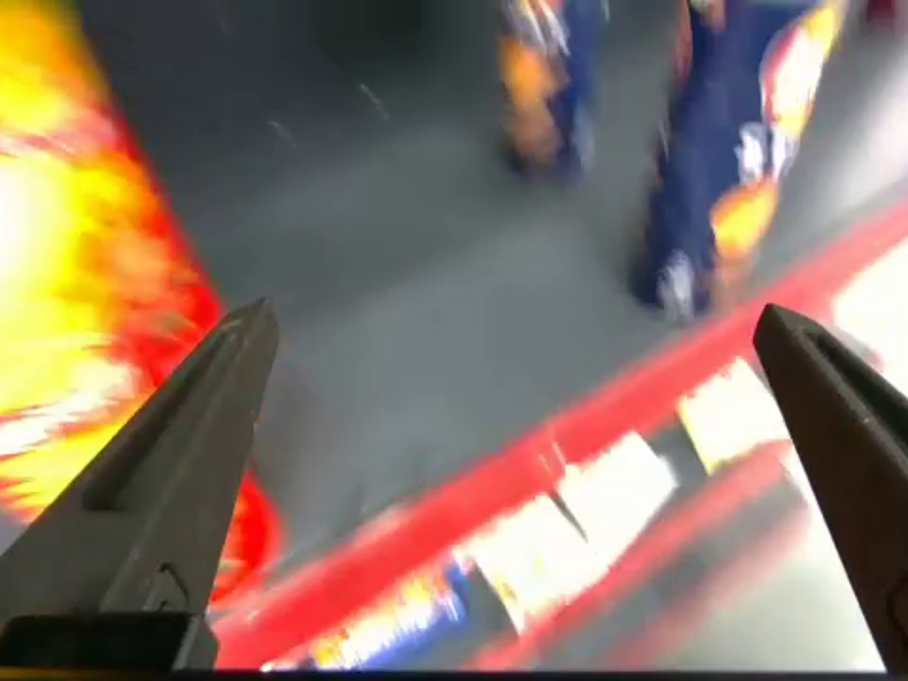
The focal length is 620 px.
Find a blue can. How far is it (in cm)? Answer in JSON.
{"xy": [753, 44], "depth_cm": 26.5}
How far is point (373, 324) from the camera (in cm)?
40.1
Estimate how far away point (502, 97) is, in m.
0.55
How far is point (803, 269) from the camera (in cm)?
40.8
